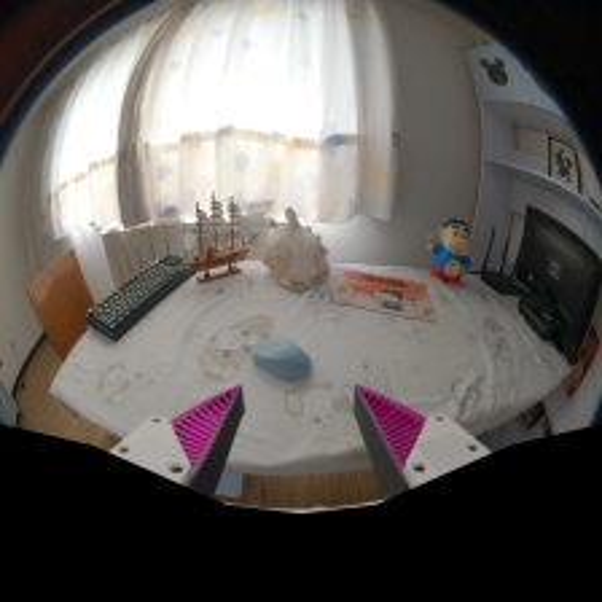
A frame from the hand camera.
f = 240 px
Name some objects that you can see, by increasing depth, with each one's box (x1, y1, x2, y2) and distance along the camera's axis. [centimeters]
- light blue computer mouse: [250, 339, 312, 382]; 35.7 cm
- black keyboard: [86, 255, 194, 341]; 38.0 cm
- large white seashell: [263, 207, 331, 290]; 56.8 cm
- wooden model ship: [188, 194, 258, 282]; 57.8 cm
- red paper booklet: [333, 271, 435, 320]; 58.0 cm
- cartoon boy figurine: [427, 218, 470, 285]; 63.7 cm
- white radiator: [102, 215, 269, 288]; 84.0 cm

